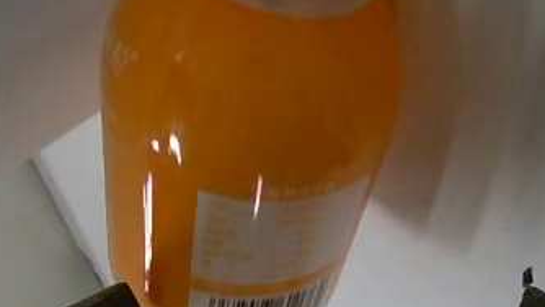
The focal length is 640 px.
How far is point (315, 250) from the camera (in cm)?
13.5
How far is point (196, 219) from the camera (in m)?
0.13
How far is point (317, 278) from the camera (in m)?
0.15
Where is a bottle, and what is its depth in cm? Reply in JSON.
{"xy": [250, 85], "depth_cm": 11.1}
